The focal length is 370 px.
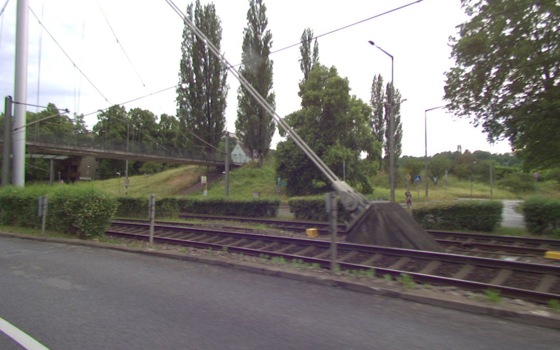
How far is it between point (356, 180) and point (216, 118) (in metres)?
28.4

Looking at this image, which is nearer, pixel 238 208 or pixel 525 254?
pixel 525 254

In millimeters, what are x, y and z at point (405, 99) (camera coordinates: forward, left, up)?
(26429, -8892, 5217)

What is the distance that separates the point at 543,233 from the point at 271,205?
40.7ft

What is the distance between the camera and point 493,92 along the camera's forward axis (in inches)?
923

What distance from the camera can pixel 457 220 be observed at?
13541mm

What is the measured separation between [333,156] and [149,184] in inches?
1437

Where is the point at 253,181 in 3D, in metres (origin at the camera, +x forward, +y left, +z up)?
(49.86, 3.59, -0.92)

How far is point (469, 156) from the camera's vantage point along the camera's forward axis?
261ft

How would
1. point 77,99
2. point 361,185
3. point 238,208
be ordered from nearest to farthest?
point 238,208 < point 77,99 < point 361,185

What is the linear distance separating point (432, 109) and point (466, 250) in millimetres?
39847

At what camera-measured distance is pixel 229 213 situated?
74.7 feet

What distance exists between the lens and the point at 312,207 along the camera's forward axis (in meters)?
18.5

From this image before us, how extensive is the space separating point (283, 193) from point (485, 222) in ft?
108

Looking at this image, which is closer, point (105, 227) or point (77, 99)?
point (105, 227)

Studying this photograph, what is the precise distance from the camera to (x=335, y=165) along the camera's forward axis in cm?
3814

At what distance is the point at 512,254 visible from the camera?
9457 mm

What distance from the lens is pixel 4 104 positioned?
51.6 feet

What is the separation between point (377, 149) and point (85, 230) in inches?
1435

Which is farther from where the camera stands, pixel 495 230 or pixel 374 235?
pixel 495 230

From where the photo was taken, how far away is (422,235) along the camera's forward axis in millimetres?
9697

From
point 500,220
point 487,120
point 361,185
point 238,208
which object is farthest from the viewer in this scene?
point 361,185

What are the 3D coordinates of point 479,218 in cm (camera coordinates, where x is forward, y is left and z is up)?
(1314, -707, -150)
